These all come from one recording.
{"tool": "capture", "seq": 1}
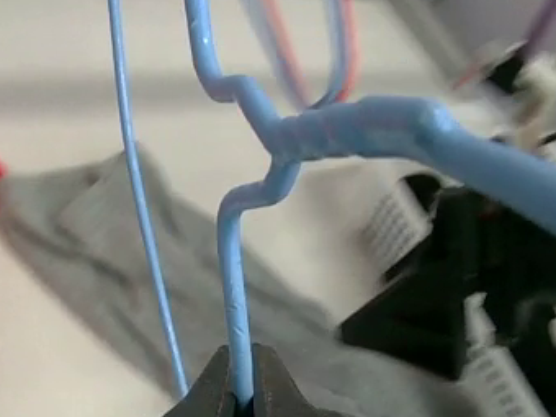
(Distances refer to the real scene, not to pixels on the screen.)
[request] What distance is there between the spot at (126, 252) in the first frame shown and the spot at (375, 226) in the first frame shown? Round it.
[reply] Around 0.24 metres.
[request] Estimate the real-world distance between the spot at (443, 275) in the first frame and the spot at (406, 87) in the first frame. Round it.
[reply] Around 0.58 metres.
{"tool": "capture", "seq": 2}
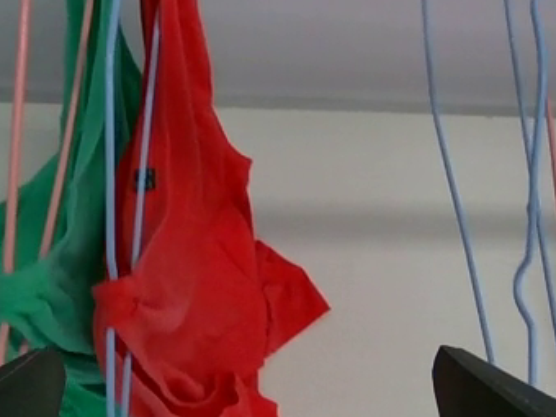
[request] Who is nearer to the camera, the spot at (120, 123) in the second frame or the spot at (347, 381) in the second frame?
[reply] The spot at (120, 123) in the second frame.
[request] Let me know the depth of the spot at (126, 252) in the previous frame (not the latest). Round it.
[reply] Around 0.50 metres.
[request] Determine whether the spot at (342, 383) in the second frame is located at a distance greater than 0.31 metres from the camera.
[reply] Yes.
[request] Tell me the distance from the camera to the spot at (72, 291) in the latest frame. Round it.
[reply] Around 0.32 metres.
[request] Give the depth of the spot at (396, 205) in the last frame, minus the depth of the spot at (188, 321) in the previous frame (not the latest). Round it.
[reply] 0.26 metres.
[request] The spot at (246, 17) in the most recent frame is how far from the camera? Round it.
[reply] Around 0.72 metres.
